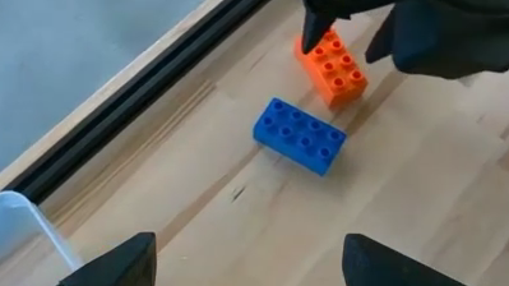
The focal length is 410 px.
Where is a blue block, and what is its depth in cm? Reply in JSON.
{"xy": [288, 132], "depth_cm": 31.1}
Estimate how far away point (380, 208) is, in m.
0.308
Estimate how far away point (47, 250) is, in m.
0.310
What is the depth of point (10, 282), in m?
0.303
